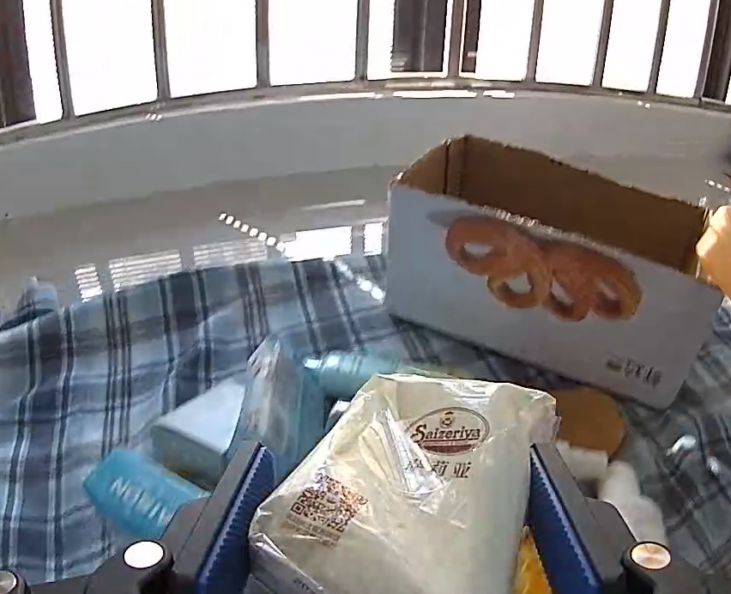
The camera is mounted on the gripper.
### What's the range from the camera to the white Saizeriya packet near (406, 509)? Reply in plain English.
Roughly 9.9 cm from the viewpoint.

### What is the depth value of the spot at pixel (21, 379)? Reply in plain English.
29.5 cm or so.

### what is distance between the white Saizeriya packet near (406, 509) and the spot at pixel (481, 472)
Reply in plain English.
Roughly 2.2 cm in a straight line.

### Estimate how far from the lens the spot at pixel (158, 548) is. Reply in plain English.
7.5 cm, roughly.

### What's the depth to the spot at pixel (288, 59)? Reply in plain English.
Approximately 57.6 cm.

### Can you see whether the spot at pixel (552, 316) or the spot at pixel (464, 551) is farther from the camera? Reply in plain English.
Farther: the spot at pixel (552, 316)

